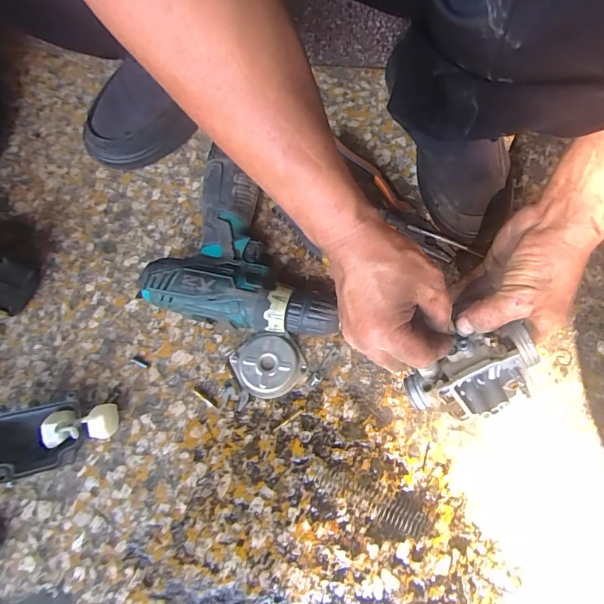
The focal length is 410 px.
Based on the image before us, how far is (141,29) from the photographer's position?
22.0 centimetres

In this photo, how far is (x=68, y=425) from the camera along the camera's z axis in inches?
15.02

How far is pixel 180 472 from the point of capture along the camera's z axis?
15.76 inches

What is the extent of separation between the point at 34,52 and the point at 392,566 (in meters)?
0.69

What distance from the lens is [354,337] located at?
28.6cm

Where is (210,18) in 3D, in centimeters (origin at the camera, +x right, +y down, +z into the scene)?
(-4.4, -14.5, 21.7)

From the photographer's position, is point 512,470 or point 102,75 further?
point 102,75

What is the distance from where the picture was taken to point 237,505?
1.264 feet

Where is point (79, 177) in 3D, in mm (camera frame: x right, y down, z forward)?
(-235, -138, 497)

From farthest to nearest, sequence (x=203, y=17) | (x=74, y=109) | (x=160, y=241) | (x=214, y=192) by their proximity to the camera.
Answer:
(x=74, y=109) → (x=160, y=241) → (x=214, y=192) → (x=203, y=17)

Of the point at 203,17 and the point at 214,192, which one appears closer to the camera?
the point at 203,17

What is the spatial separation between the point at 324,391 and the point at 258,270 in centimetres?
13.0

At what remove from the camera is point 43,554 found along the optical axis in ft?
1.31

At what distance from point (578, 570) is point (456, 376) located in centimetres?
20.9

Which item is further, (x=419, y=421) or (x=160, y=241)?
(x=160, y=241)

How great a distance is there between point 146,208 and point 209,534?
0.33 meters

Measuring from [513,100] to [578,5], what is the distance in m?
0.08

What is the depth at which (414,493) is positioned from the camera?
365 millimetres

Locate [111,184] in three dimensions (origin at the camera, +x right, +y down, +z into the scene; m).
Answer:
(-0.201, -0.131, 0.492)

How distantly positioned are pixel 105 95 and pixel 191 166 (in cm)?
10.7

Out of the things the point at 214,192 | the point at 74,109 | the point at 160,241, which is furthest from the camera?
the point at 74,109

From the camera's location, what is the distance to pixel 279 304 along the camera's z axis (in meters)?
0.38

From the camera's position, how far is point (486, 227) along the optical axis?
38.7 cm
